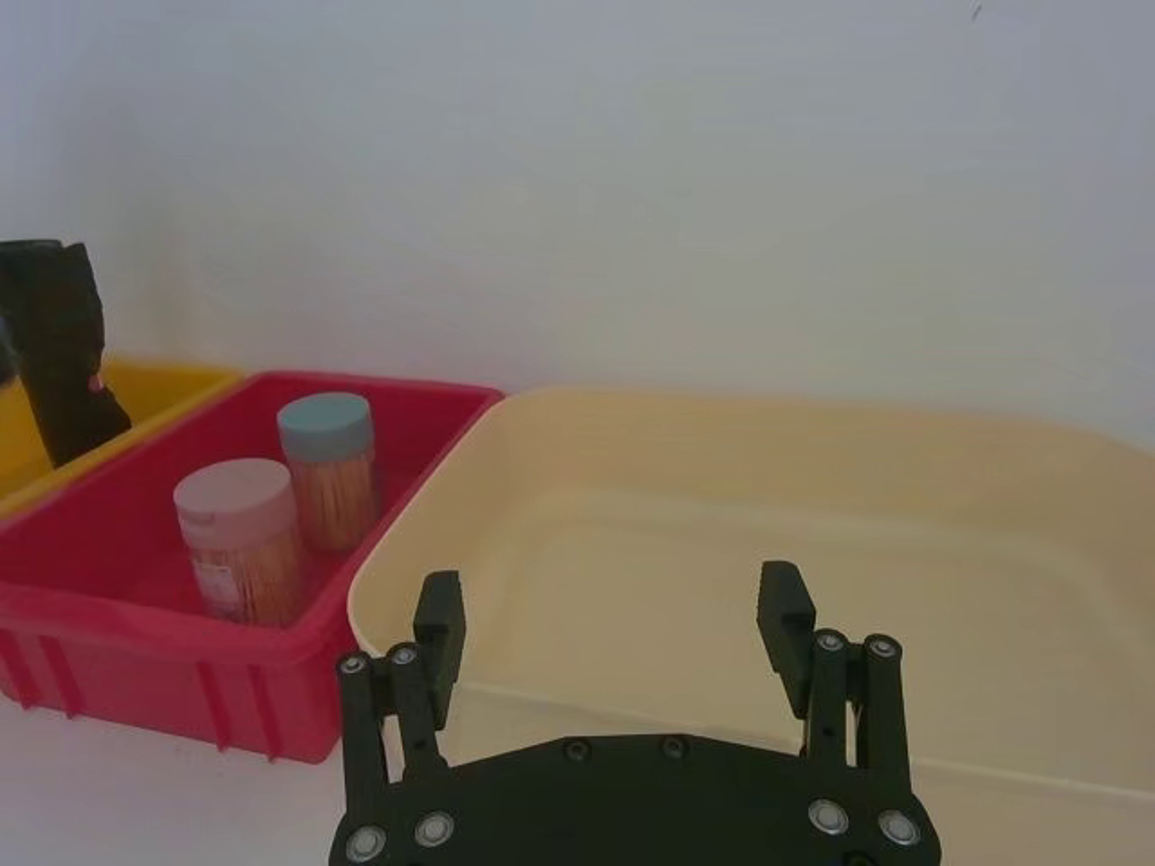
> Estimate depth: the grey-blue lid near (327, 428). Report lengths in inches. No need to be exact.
15 in
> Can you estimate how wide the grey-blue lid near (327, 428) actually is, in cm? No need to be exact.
5 cm
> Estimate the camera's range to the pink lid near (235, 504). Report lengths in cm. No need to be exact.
30 cm
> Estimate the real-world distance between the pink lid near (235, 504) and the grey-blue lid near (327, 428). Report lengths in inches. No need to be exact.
3 in
